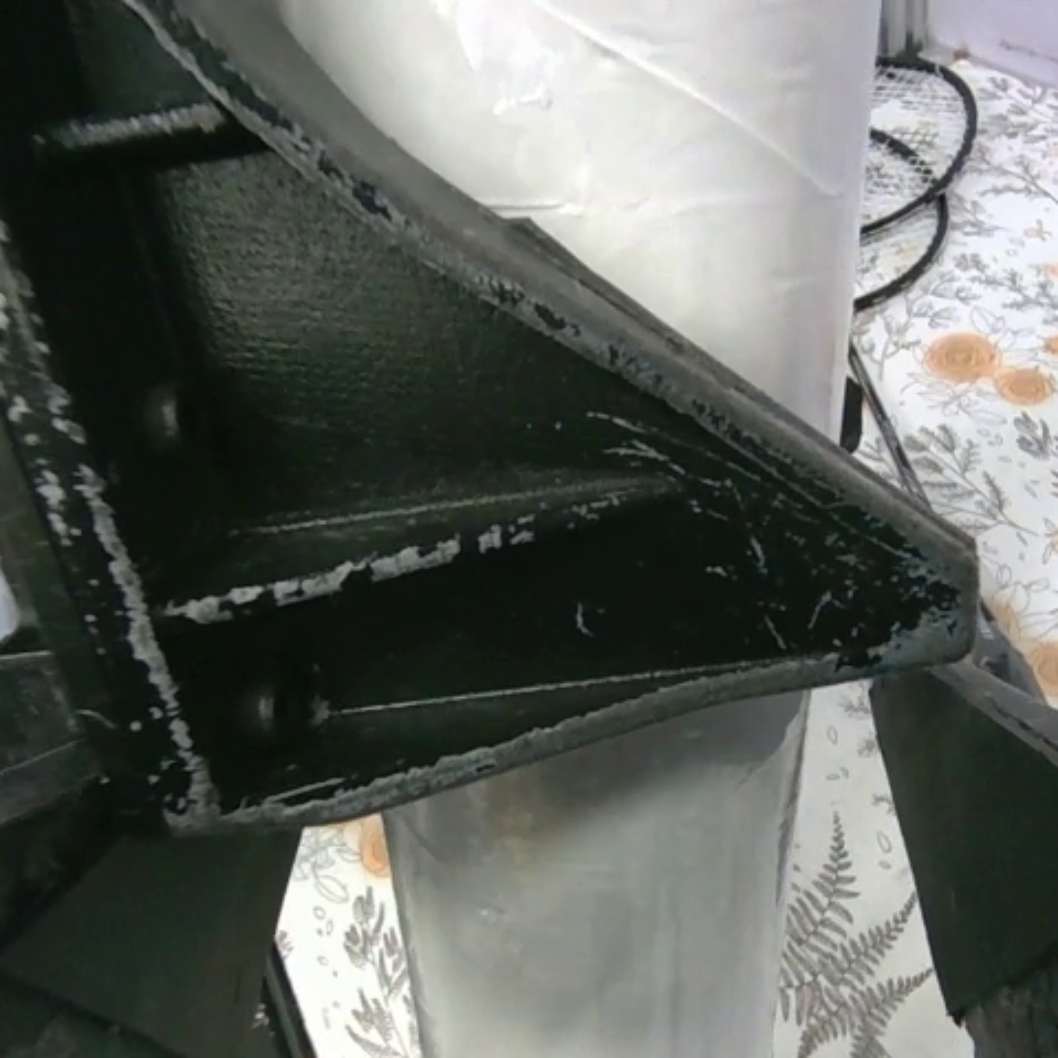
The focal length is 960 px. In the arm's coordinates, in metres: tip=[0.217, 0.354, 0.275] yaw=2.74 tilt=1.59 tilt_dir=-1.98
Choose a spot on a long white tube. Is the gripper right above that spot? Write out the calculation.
Long white tube: pixel (649, 122)
Where the gripper would land: (597, 656)
Offset right in the image ≈ 0.025 m
Offset up in the image ≈ 0.006 m
Image right, in the arm's axes = (cos(yaw), sin(yaw)) = (cos(2.74), sin(2.74)) = (-0.920, 0.391)
Image up, in the arm's axes = (-sin(yaw), cos(yaw)) = (-0.391, -0.920)
Move = offset right × image right + offset up × image up = 0.025 × (-0.920, 0.391) + 0.006 × (-0.391, -0.920) = (-0.025, 0.004) m
Goal = tip + move = (0.217, 0.354) + (-0.025, 0.004) = (0.192, 0.358) m
Distance to move = √((-0.025)² + 0.004²) = 0.025 m
Lined up (within 0.02 m)? 0.025 ≥ 0.02, so no
